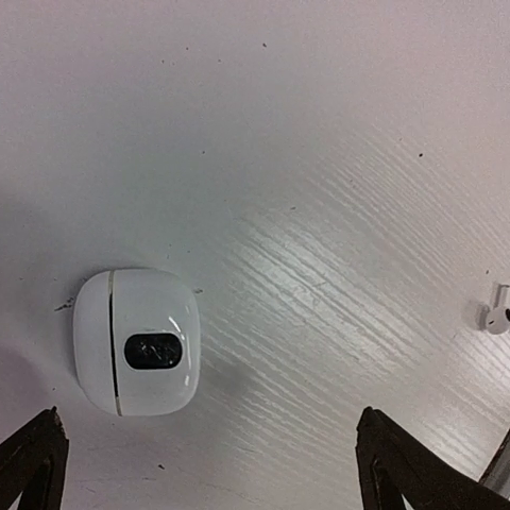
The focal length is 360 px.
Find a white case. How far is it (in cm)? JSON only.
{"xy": [137, 340], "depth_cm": 11.5}
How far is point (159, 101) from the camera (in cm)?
14.3
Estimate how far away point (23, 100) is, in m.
0.134
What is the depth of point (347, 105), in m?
0.157
